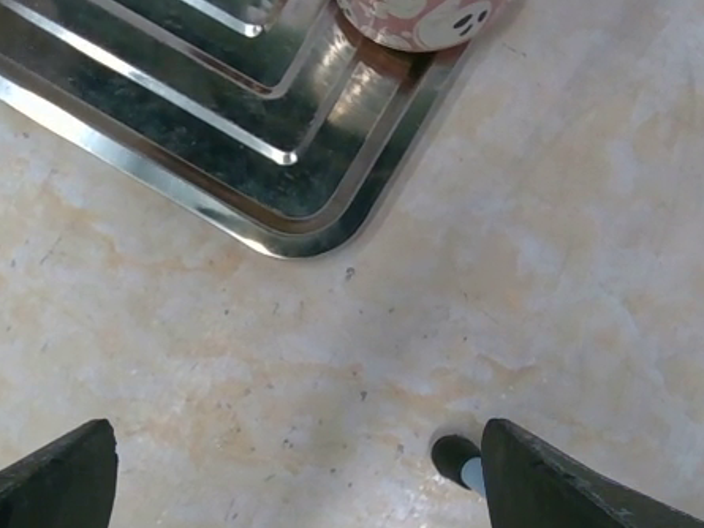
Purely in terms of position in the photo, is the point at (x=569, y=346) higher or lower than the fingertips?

higher

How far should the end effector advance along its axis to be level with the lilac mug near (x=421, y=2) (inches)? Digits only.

7.3

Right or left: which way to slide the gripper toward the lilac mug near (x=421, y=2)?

right

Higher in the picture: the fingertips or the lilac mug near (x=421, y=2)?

the lilac mug near (x=421, y=2)

